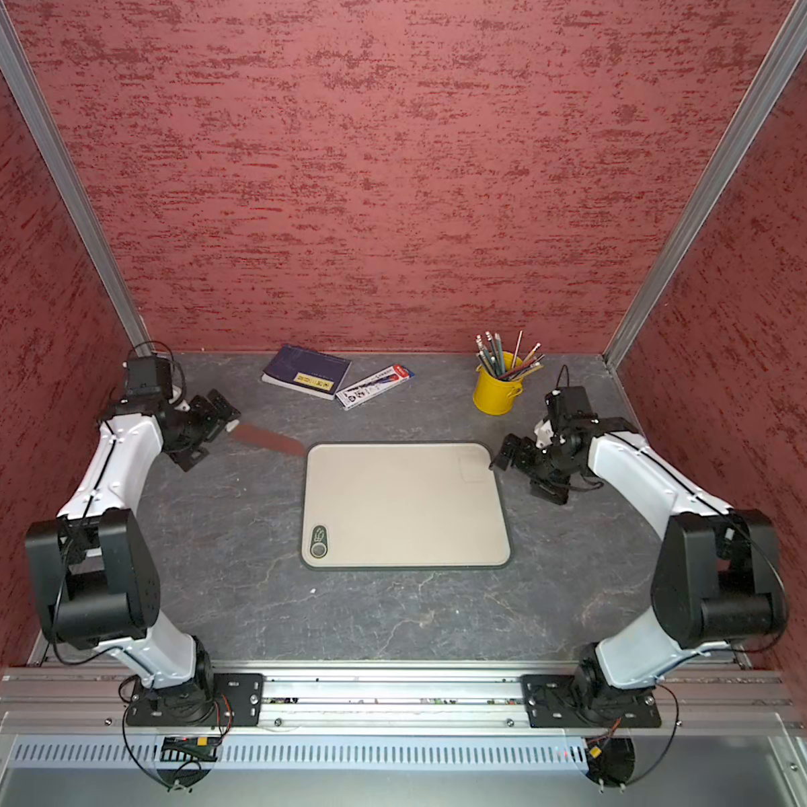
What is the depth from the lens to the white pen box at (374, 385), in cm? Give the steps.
Real size: about 18.8 cm
Edges: (341, 402), (408, 368)
Size in pixels = sqrt((408 - 341)^2 + (402 - 368)^2) = 75 px
Focal length: about 490 px
Depth = focal length * real size / size in pixels = 490 * 18.8 / 75 = 122.8 cm
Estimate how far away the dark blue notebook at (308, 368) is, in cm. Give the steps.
Real size: about 18.9 cm
Edges: (273, 356), (343, 381)
Size in pixels = sqrt((343 - 273)^2 + (381 - 356)^2) = 74 px
Depth = focal length * real size / size in pixels = 490 * 18.9 / 74 = 125.1 cm
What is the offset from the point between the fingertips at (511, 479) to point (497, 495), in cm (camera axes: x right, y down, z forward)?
-1.0, 4.2, 5.8
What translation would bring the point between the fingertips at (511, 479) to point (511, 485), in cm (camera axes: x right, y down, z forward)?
2.6, 2.4, 8.2
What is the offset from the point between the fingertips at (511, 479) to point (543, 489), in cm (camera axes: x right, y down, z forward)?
2.5, 0.2, -9.1
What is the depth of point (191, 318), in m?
1.189
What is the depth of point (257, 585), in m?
0.871
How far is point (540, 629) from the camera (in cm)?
82.7
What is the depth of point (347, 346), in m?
1.257
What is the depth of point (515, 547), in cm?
91.4
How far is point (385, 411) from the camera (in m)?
1.131
